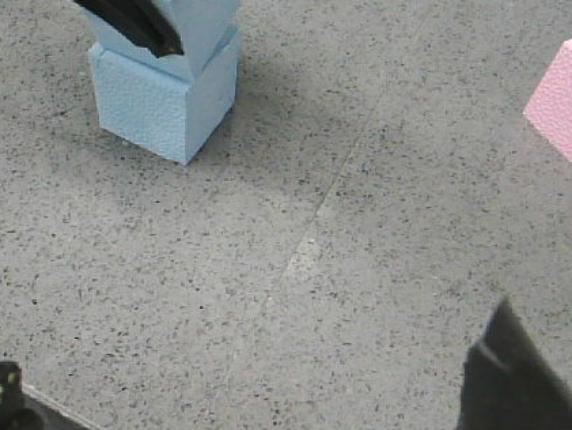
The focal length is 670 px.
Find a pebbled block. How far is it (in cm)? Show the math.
Position in the image: (169, 114)
Edge pixels: (98, 109), (233, 92)
Span in pixels = sqrt((233 - 98)^2 + (109 - 92)^2) = 136 px
True span ≈ 7.9 cm
Distance from the camera = focal length * true span / span in pixels = 670 * 7.9 / 136 = 38.9 cm
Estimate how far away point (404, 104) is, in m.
0.429
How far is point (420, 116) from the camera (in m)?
0.423
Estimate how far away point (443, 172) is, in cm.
39.9
